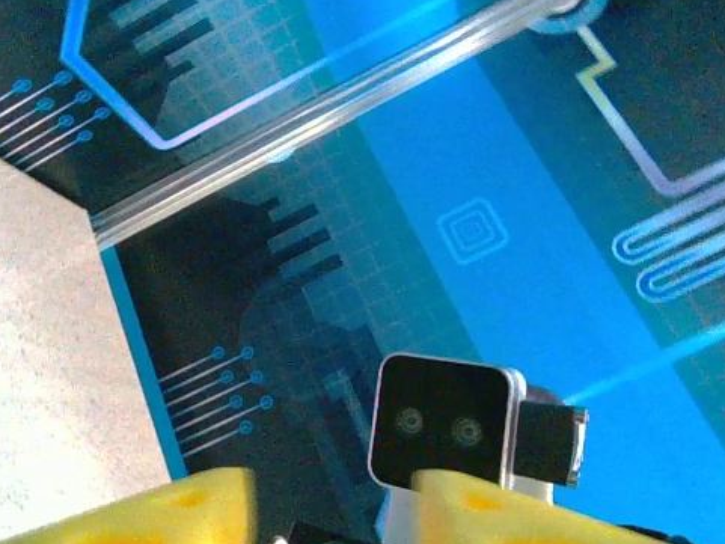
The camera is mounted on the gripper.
How far back from the lens is the spot at pixel (401, 433)?
A: 7 in B: 5 in C: 11 in D: 16 in
-> A
How far do you reckon the spot at pixel (436, 223) is from the spot at pixel (401, 433)?
A: 45 in B: 25 in C: 149 in D: 82 in
-> B
closest to cam between the spot at pixel (626, 421) and the spot at pixel (260, 98)?
A: the spot at pixel (626, 421) B: the spot at pixel (260, 98)
-> A
What's the depth of the spot at pixel (169, 267) in this frame?
A: 34 in B: 51 in
-> A
